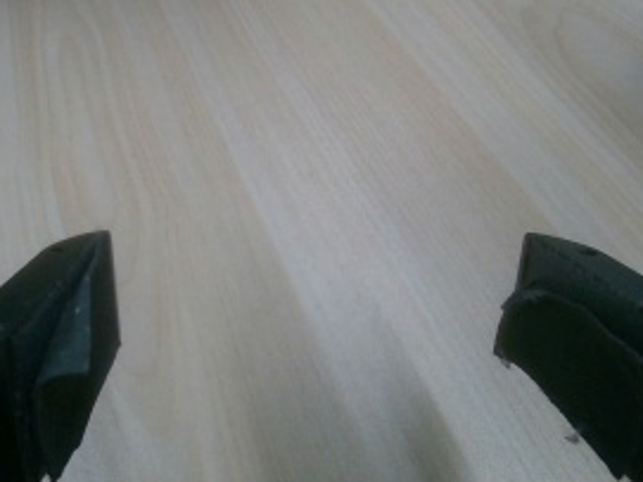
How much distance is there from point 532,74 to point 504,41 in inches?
0.81

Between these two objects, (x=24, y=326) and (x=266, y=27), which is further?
(x=266, y=27)

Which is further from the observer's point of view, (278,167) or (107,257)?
(278,167)

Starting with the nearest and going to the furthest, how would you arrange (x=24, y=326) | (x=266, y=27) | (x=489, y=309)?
(x=24, y=326) → (x=489, y=309) → (x=266, y=27)

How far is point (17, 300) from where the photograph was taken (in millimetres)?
67

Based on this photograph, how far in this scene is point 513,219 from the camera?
166 mm

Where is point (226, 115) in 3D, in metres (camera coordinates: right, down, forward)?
(-0.035, -0.046, 0.186)

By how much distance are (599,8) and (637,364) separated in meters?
0.199

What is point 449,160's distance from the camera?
0.582ft

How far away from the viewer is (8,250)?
0.507 feet

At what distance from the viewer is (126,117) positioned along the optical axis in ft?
0.606

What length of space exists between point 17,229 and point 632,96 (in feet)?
0.714

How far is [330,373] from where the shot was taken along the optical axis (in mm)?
139

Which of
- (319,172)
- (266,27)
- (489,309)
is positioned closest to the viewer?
(489,309)

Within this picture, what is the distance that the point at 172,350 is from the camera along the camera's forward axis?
14.1 cm

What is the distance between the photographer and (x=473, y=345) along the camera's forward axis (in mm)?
144

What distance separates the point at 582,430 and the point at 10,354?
0.081 meters

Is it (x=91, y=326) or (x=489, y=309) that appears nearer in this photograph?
(x=91, y=326)

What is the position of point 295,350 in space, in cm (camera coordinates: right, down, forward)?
(-0.7, 3.0, 14.2)

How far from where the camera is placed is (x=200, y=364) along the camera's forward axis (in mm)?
139

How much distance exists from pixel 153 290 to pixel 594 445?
4.50 inches

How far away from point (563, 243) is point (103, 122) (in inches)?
6.25

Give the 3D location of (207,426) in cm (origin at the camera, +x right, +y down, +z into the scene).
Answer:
(-2.9, 4.7, 13.1)
